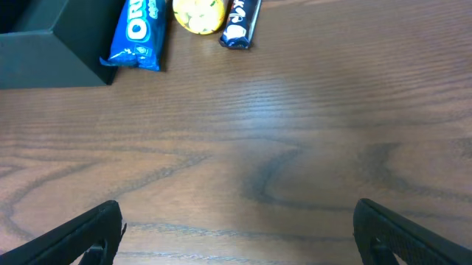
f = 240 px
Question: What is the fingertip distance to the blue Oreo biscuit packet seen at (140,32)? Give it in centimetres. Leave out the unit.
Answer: 23.3

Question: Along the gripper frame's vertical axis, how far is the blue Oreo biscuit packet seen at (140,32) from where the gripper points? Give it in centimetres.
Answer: 6.3 up

